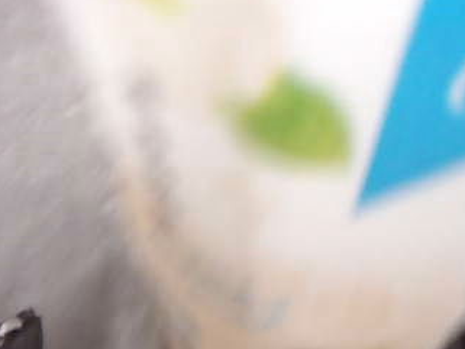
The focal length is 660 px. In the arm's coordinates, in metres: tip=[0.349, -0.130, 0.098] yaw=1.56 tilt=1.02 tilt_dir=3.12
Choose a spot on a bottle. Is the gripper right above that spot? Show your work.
Bottle: at (291, 183)
Where the gripper would land: (263, 325)
Error right in the picture ≈ 0.002 m
Error up in the picture ≈ -0.011 m (as if seen from straight overhead; perspective puts the point's pixel above the landing spot)
Picture right, in the arm's axes = (cos(yaw), sin(yaw)) = (cos(1.56), sin(1.56)) = (0.011, 1.000)
Picture up, in the arm's axes = (-sin(yaw), cos(yaw)) = (-1.000, 0.011)
Move = error right * picture right + error up * picture up = 0.002 * (0.011, 1.000) + (-0.011) * (-1.000, 0.011) = (0.011, 0.002) m
Target = tip + move = (0.349, -0.130) + (0.011, 0.002) = (0.360, -0.128) m
Length of the move = sqrt(0.011^2 + 0.002^2) = 0.011 m
Lined up (within 0.02 m)? 0.011 < 0.02, so yes
